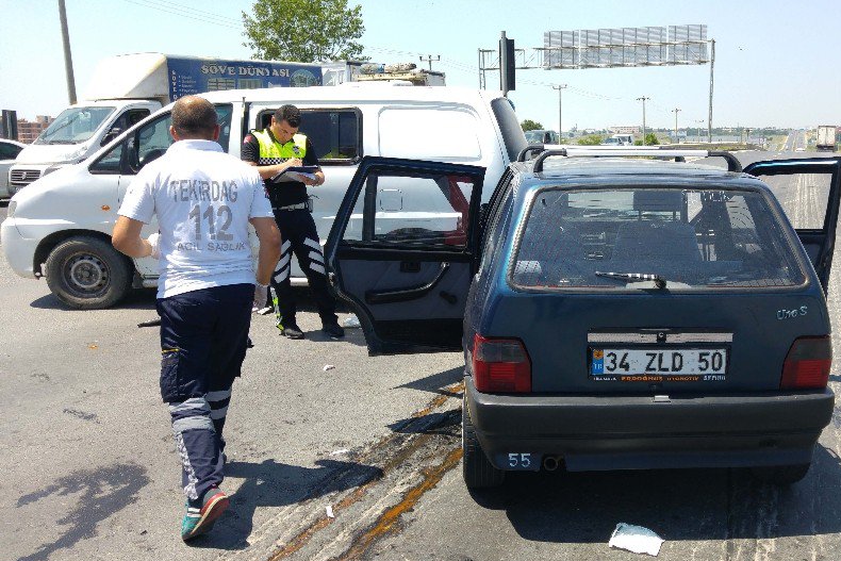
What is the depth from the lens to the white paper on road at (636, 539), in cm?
367.6
